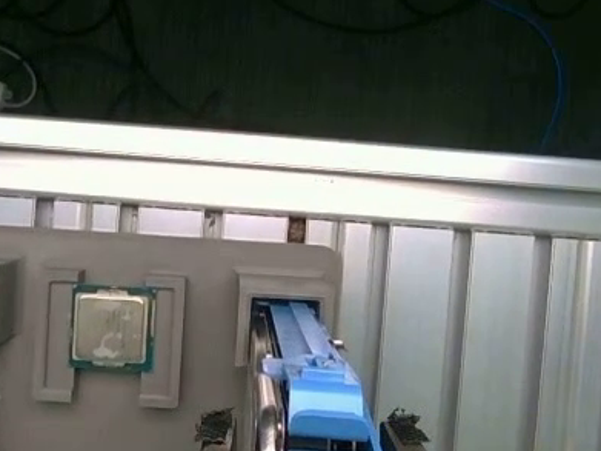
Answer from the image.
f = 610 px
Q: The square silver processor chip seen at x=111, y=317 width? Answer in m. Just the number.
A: 0.035
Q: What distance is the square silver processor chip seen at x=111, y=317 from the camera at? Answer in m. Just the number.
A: 0.267
